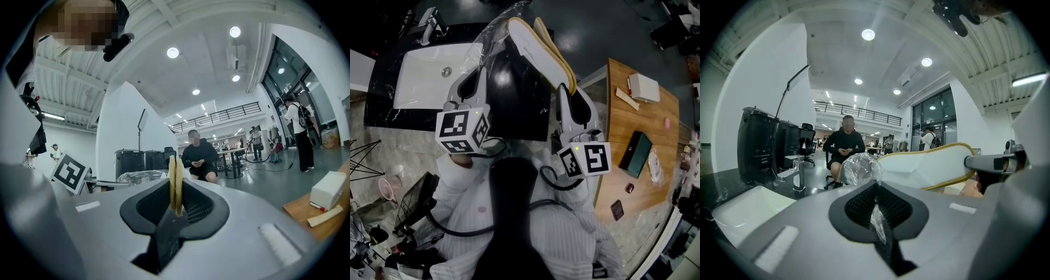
Query: what is the distance from camera to the spot at column 847, row 103 minus the distance to the spot at column 939, row 79
Give it in m.
Result: 4.64 m
Query: what is the distance from camera to the spot at column 822, row 168 minus the distance to the spot at column 822, row 184
Give it in m.
Result: 0.82 m
Query: what is the distance from camera to the spot at column 927, row 87 minus the distance to the spot at column 806, row 129
Give it in m.
Result: 2.42 m
Query: How far into the scene is the spot at column 846, row 140, counting from the camera in m?
Result: 1.28 m
Query: What's the as-the-crow-flies distance from the spot at column 822, row 168 to the spot at column 927, row 87 in m?
Result: 6.74 m
Query: Can you estimate how far the spot at column 806, row 129 is from the spot at column 847, row 103 in m?
Result: 7.29 m
Query: Taking depth into account, what's the distance between the spot at column 939, row 79 and the spot at column 846, row 140 in m?
Result: 5.83 m
